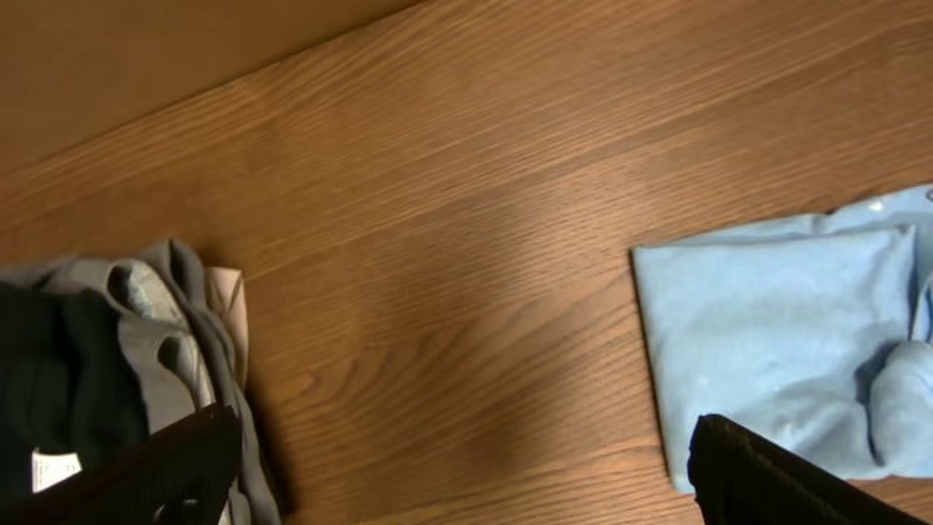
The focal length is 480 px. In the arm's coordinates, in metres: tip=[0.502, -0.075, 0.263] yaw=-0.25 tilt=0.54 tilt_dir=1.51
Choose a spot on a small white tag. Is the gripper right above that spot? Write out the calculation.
Small white tag: at (53, 467)
Where the gripper would land: (504, 334)
Gap right in the picture ≈ -0.276 m
Gap up in the picture ≈ -0.082 m
Picture right, in the arm's axes = (cos(yaw), sin(yaw)) = (cos(-0.25), sin(-0.25)) = (0.969, -0.247)
Picture up, in the arm's axes = (-sin(yaw), cos(yaw)) = (0.247, 0.969)
Move = gap right × picture right + gap up × picture up = -0.276 × (0.969, -0.247) + (-0.082) × (0.247, 0.969) = (-0.288, -0.011) m
New position = tip + move = (0.502, -0.075) + (-0.288, -0.011) = (0.214, -0.086) m
Distance to move = √((-0.288)² + (-0.011)²) = 0.288 m
Lined up (within 0.02 m)? 0.288 ≥ 0.02, so no
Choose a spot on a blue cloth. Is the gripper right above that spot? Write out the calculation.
Blue cloth: at (785, 299)
Where the gripper would land: (504, 334)
Gap right in the picture ≈ 0.195 m
Gap up in the picture ≈ 0.028 m
Picture right, in the arm's axes = (cos(yaw), sin(yaw)) = (cos(-0.25), sin(-0.25)) = (0.969, -0.247)
Picture up, in the arm's axes = (-sin(yaw), cos(yaw)) = (0.247, 0.969)
Move = gap right × picture right + gap up × picture up = 0.195 × (0.969, -0.247) + 0.028 × (0.247, 0.969) = (0.196, -0.021) m
New position = tip + move = (0.502, -0.075) + (0.196, -0.021) = (0.698, -0.096) m
Distance to move = √(0.196² + (-0.021)²) = 0.197 m
Lined up (within 0.02 m)? 0.197 ≥ 0.02, so no
